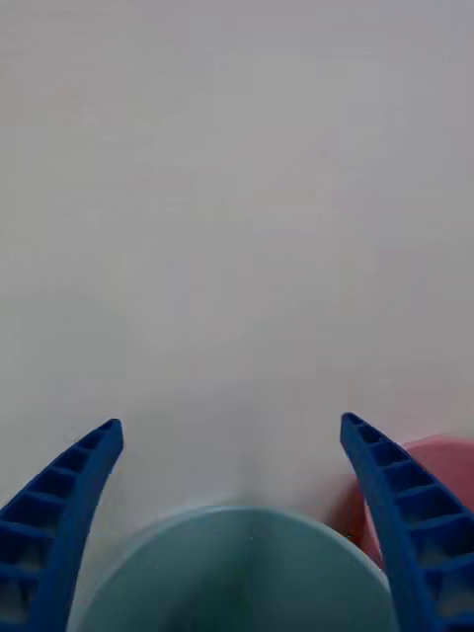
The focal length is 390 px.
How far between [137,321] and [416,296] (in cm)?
16.7

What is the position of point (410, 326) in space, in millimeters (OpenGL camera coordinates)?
(110, -5, -244)

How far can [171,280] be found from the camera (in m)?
0.180

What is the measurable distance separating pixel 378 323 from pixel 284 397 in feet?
0.237

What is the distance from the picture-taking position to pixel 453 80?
203mm

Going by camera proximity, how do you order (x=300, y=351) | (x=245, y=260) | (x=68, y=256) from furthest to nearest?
(x=300, y=351)
(x=245, y=260)
(x=68, y=256)

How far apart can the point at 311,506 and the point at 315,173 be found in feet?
0.702

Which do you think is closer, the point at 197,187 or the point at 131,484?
the point at 197,187

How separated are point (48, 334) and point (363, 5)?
20.6 cm

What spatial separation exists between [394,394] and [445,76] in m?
0.188

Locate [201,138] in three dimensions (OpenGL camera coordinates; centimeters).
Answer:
(-1.5, 7.8, -16.8)

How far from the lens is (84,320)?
172 mm

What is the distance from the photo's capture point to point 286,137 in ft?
0.592

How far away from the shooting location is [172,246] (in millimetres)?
175

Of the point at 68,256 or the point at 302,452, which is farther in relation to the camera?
the point at 302,452

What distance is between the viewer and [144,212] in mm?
168

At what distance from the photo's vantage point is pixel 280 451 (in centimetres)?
24.3

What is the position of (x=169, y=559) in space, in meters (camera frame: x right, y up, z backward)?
(-0.038, -0.140, -0.224)

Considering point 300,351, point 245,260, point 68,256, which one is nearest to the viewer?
point 68,256

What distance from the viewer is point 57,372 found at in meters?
0.176

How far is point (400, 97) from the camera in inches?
7.70

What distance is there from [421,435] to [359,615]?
13.0cm
